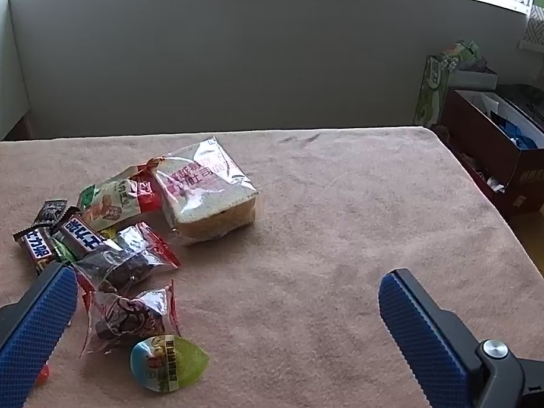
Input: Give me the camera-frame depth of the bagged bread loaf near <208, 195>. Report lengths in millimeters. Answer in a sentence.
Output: The bagged bread loaf near <208, 195> appears at a camera distance of 339 millimeters.
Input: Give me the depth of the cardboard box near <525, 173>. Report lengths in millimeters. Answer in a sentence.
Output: The cardboard box near <525, 173> appears at a camera distance of 591 millimeters.
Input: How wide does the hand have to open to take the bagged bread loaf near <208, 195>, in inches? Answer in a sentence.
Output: Edge to edge, the bagged bread loaf near <208, 195> spans 3.2 inches.
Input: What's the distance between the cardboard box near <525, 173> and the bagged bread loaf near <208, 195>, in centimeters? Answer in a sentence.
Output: The vector from the cardboard box near <525, 173> to the bagged bread loaf near <208, 195> has a length of 70.6 centimeters.
